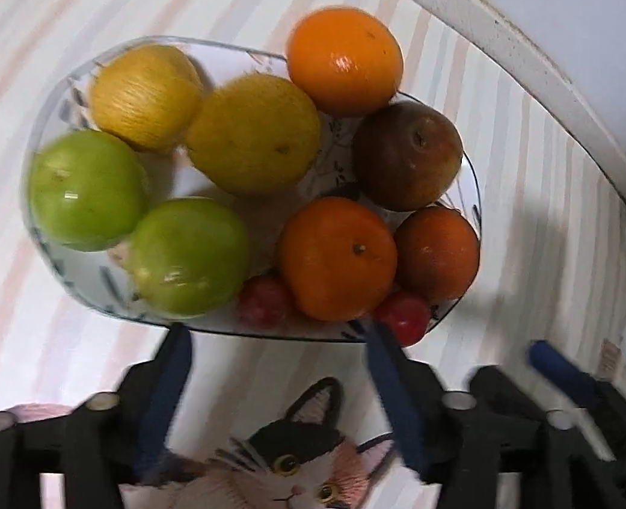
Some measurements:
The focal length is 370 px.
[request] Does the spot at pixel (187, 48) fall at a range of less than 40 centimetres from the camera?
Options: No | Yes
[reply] Yes
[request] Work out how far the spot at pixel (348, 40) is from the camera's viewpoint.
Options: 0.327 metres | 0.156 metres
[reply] 0.156 metres
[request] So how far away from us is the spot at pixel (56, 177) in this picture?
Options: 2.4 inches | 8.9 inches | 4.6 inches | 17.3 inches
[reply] 4.6 inches
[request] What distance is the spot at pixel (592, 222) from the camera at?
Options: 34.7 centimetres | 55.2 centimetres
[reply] 34.7 centimetres
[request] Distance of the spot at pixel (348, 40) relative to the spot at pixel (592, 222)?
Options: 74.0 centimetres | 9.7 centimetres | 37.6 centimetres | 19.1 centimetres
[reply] 37.6 centimetres
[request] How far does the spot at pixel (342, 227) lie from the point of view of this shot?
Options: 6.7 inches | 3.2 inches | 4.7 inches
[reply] 6.7 inches
